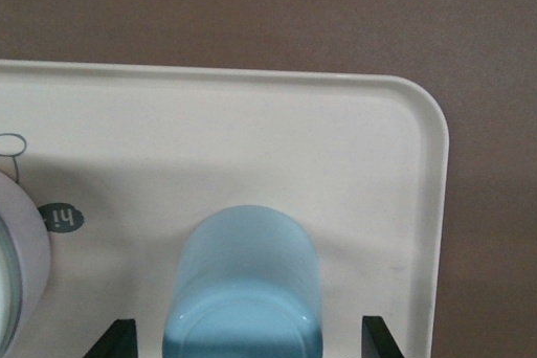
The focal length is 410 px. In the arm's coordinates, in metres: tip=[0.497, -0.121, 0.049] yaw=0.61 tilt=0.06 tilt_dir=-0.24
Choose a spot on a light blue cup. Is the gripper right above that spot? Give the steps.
Light blue cup: at (242, 334)
Going straight down, the gripper lands at: (251, 327)
Offset right in the image ≈ -0.001 m
Offset up in the image ≈ 0.014 m
Image right, in the arm's axes = (cos(yaw), sin(yaw)) = (cos(0.61), sin(0.61)) = (0.820, 0.573)
Image up, in the arm's axes = (-sin(yaw), cos(yaw)) = (-0.573, 0.820)
Move = offset right × image right + offset up × image up = -0.001 × (0.820, 0.573) + 0.014 × (-0.573, 0.820) = (-0.009, 0.011) m
New position = tip + move = (0.497, -0.121) + (-0.009, 0.011) = (0.488, -0.110) m
Length of the move = √((-0.009)² + 0.011²) = 0.014 m
Lined up (within 0.02 m)? 0.014 < 0.02, so yes
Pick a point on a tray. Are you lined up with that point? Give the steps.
Tray: at (125, 153)
Going straight down, the gripper lands at: (251, 327)
Offset right in the image ≈ -0.064 m
Offset up in the image ≈ 0.068 m
Image right, in the arm's axes = (cos(yaw), sin(yaw)) = (cos(0.61), sin(0.61)) = (0.820, 0.573)
Image up, in the arm's axes = (-sin(yaw), cos(yaw)) = (-0.573, 0.820)
Move = offset right × image right + offset up × image up = -0.064 × (0.820, 0.573) + 0.068 × (-0.573, 0.820) = (-0.091, 0.019) m
New position = tip + move = (0.497, -0.121) + (-0.091, 0.019) = (0.406, -0.102) m
Length of the move = √((-0.091)² + 0.019²) = 0.093 m
Lined up (within 0.02 m)? 0.093 ≥ 0.02, so no
